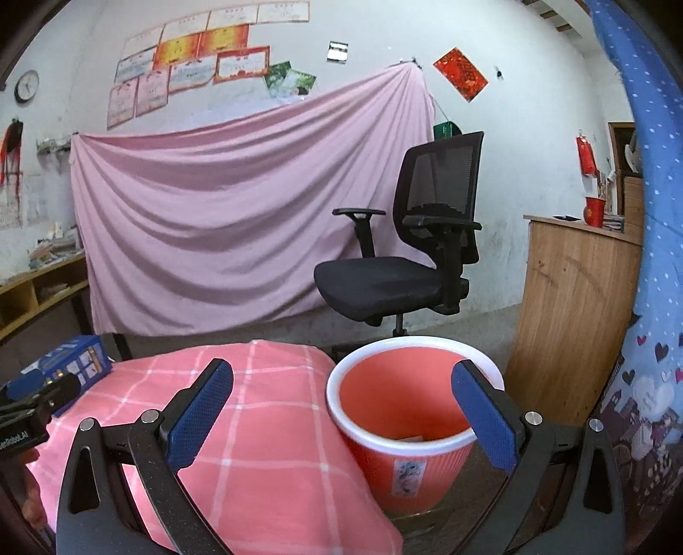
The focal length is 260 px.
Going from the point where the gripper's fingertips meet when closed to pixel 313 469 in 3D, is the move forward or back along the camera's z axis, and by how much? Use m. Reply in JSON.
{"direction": "forward", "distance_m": 0.089}

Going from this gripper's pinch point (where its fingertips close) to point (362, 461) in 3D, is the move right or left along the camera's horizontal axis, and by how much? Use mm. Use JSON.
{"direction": "right", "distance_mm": 32}

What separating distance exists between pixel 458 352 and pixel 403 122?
3.723 ft

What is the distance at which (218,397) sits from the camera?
3.54 inches

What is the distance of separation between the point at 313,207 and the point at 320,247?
0.607 ft

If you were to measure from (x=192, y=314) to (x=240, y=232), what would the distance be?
1.488ft

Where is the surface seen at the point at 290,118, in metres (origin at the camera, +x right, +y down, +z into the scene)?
(-0.224, -0.755, 1.004)

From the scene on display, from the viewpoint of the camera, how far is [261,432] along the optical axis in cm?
26.2

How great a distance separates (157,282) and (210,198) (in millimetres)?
471

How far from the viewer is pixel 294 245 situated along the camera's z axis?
1157 millimetres

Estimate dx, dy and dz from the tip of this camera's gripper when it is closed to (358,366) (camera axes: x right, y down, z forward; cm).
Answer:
(3.4, 11.1, 33.2)

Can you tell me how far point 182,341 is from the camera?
1195 mm

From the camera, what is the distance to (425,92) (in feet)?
3.459

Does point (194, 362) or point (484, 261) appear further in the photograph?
point (484, 261)

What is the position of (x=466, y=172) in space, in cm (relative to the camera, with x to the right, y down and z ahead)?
(40.4, -35.6, 70.7)

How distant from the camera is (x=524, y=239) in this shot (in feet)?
4.943

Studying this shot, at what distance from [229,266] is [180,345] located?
21.74 inches

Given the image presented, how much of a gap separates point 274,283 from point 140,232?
705mm

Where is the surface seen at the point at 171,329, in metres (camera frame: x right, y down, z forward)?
(-0.810, 0.216, 1.067)

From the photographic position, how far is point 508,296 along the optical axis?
5.249 feet

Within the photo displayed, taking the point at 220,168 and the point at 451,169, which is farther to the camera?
the point at 220,168

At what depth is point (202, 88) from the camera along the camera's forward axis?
2.902 feet

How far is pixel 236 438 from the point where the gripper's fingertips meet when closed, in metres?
0.222

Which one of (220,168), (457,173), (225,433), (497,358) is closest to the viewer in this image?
(225,433)

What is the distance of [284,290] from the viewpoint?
1.171 metres

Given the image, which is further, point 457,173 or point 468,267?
point 468,267

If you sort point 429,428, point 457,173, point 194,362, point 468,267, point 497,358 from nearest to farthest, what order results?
point 194,362
point 429,428
point 457,173
point 497,358
point 468,267
